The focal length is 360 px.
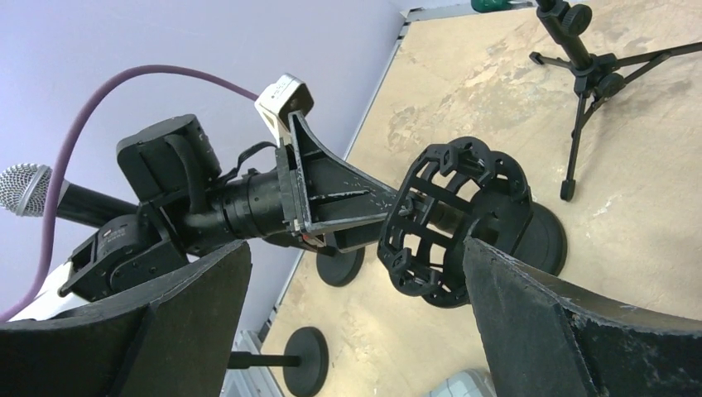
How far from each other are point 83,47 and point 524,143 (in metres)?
0.591

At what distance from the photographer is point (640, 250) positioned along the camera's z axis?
318 millimetres

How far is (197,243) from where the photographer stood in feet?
1.031

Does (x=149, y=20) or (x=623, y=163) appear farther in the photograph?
(x=149, y=20)

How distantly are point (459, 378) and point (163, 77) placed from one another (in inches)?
22.58

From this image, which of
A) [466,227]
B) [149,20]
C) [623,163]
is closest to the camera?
[466,227]

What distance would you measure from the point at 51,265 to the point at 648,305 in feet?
2.449

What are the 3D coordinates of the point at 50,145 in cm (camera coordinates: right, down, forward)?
(-42.9, -8.0, 49.5)

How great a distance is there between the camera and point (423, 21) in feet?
2.108

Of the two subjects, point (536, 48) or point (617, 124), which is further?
point (536, 48)

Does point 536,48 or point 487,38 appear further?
point 487,38

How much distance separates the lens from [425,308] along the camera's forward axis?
18.24 inches

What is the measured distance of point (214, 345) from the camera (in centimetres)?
10.8

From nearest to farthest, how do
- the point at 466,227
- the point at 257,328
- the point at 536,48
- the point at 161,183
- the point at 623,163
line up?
1. the point at 466,227
2. the point at 161,183
3. the point at 623,163
4. the point at 536,48
5. the point at 257,328

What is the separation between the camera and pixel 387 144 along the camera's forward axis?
2.012 ft

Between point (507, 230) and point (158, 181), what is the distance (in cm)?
26.1

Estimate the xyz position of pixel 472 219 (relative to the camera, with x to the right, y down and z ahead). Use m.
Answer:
(0.074, 0.010, 0.231)

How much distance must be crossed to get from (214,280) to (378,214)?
0.176 meters

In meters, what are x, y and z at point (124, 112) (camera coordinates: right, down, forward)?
(-0.348, -0.136, 0.531)

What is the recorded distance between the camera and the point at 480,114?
1.609ft

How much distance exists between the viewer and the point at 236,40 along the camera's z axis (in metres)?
0.580

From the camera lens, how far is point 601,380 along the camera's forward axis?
67 millimetres

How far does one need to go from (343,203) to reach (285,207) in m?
0.045
